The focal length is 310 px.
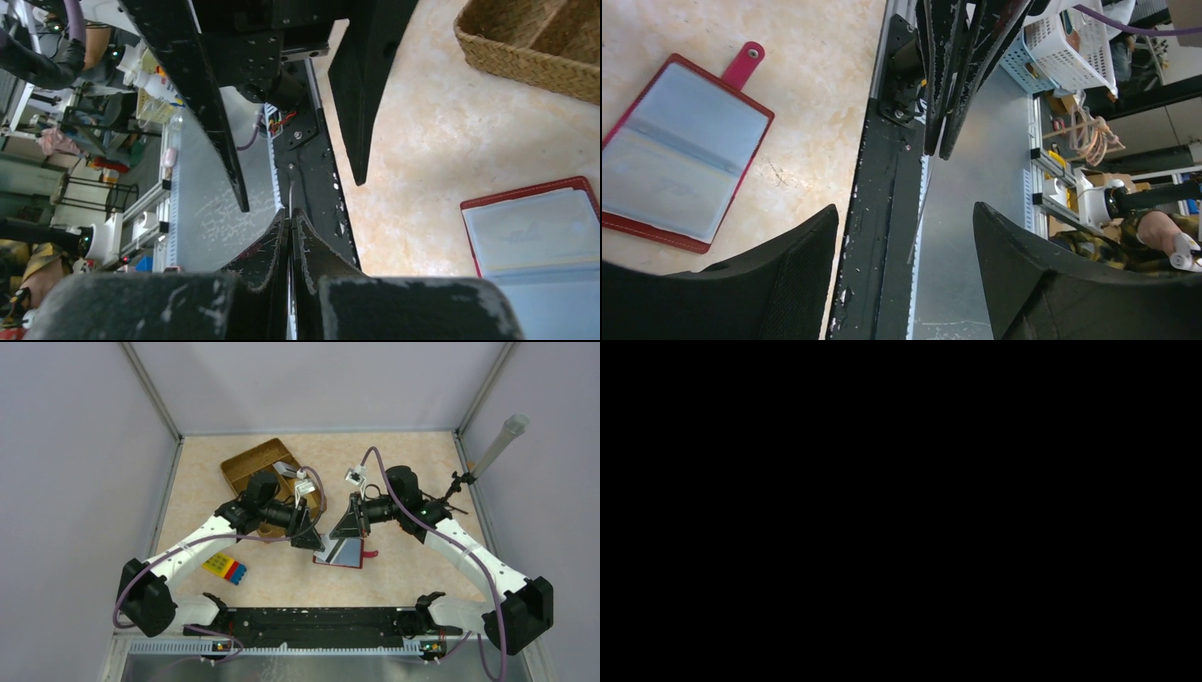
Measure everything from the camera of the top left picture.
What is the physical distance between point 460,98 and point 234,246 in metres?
0.440

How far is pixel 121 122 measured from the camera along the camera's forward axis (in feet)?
7.886

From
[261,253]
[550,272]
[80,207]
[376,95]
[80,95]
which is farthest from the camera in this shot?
[80,207]

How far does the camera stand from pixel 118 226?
93.3cm

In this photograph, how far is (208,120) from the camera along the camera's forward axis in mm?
140

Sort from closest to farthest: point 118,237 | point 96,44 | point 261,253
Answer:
point 261,253
point 118,237
point 96,44

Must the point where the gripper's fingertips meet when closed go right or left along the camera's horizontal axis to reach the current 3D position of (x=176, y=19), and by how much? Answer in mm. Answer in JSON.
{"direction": "left", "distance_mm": 39}

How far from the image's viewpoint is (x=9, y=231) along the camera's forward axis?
77.9 centimetres

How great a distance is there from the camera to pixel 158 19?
0.103m

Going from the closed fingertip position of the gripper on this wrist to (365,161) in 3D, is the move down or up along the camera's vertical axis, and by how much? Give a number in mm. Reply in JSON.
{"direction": "up", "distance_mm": 26}

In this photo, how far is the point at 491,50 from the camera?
0.293m

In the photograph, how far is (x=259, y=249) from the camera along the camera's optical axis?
93 mm

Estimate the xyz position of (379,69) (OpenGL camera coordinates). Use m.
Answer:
(0.037, 0.048, -0.142)

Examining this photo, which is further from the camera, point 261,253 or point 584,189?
point 584,189

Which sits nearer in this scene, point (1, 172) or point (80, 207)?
point (80, 207)

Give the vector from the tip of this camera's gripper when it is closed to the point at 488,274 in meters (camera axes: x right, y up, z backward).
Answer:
(0.186, -0.078, -0.143)

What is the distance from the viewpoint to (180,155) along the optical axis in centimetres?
84.2

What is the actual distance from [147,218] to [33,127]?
9.149 feet

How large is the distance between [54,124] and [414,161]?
3431 mm

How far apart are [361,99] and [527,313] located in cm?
25.4

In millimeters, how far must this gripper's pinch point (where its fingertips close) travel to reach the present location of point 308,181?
341

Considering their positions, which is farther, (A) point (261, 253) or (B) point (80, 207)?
(B) point (80, 207)

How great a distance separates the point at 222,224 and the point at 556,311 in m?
0.521

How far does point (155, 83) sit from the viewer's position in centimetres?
74.9

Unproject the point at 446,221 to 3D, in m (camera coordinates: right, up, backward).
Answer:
(0.161, -0.055, -0.334)

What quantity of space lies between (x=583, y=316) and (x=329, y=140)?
347 millimetres

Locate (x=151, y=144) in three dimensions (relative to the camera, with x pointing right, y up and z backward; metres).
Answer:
(-1.621, 0.297, -3.325)
